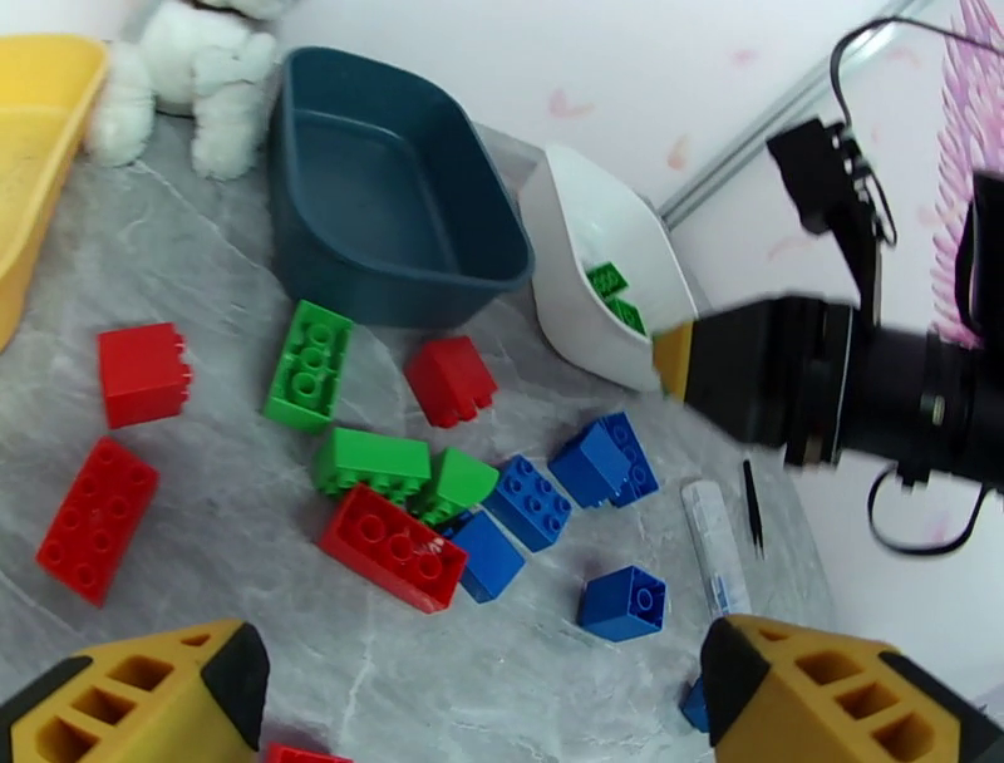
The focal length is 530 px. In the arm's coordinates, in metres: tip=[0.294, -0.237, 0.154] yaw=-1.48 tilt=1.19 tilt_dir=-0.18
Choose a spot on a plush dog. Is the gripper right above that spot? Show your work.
Plush dog: at (200, 59)
Going straight down, the gripper lands at: (295, 676)
Error right in the picture ≈ -0.159 m
Error up in the picture ≈ 0.270 m
Picture right, in the arm's axes = (cos(yaw), sin(yaw)) = (cos(-1.48), sin(-1.48)) = (0.091, -0.996)
Picture up, in the arm's axes = (-sin(yaw), cos(yaw)) = (0.996, 0.091)
Move = error right × picture right + error up × picture up = -0.159 × (0.091, -0.996) + 0.270 × (0.996, 0.091) = (0.254, 0.183) m
Goal = tip + move = (0.294, -0.237) + (0.254, 0.183) = (0.548, -0.054) m
Length of the move = √(0.254² + 0.183²) = 0.313 m
Lined up (within 0.02 m)? 0.313 ≥ 0.02, so no
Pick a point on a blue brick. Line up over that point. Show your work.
Blue brick: at (621, 605)
Going straight down, the gripper lands at: (295, 676)
Error right in the picture ≈ 0.163 m
Error up in the picture ≈ 0.049 m
Picture right, in the arm's axes = (cos(yaw), sin(yaw)) = (cos(-1.48), sin(-1.48)) = (0.091, -0.996)
Picture up, in the arm's axes = (-sin(yaw), cos(yaw)) = (0.996, 0.091)
Move = error right × picture right + error up × picture up = 0.163 × (0.091, -0.996) + 0.049 × (0.996, 0.091) = (0.064, -0.158) m
Goal = tip + move = (0.294, -0.237) + (0.064, -0.158) = (0.358, -0.395) m
Length of the move = √(0.064² + (-0.158)²) = 0.170 m
Already lined up (within 0.02 m)? 0.170 ≥ 0.02, so no
